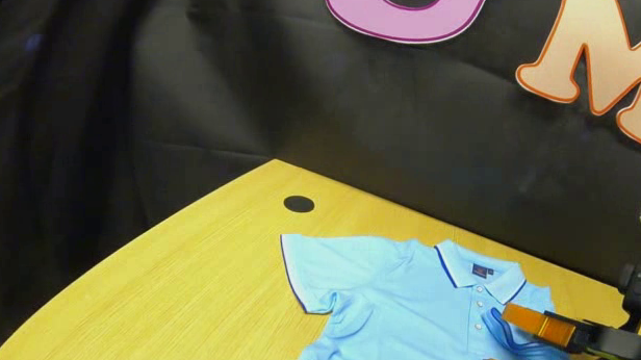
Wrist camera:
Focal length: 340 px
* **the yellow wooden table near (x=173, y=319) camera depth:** 0.29 m
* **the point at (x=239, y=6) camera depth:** 0.59 m
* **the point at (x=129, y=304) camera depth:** 0.30 m
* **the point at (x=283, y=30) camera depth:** 0.58 m
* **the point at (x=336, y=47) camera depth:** 0.55 m
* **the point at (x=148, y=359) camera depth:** 0.24 m
